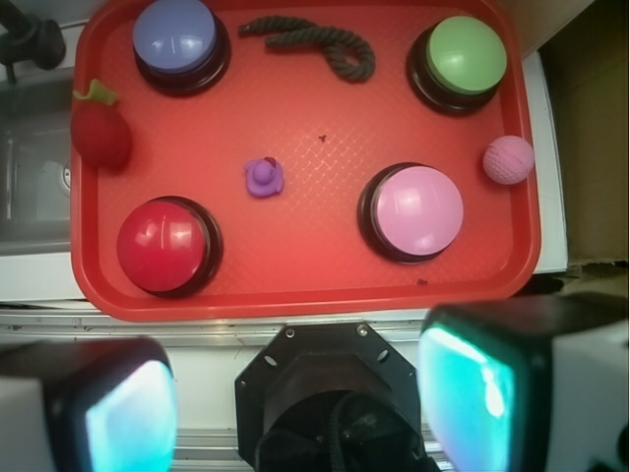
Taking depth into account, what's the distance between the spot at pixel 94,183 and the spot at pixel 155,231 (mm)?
100

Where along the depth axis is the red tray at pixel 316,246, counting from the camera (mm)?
290

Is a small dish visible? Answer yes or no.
No

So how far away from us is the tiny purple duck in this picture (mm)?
279

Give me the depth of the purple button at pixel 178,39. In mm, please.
262

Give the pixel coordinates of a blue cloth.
Blue cloth not visible

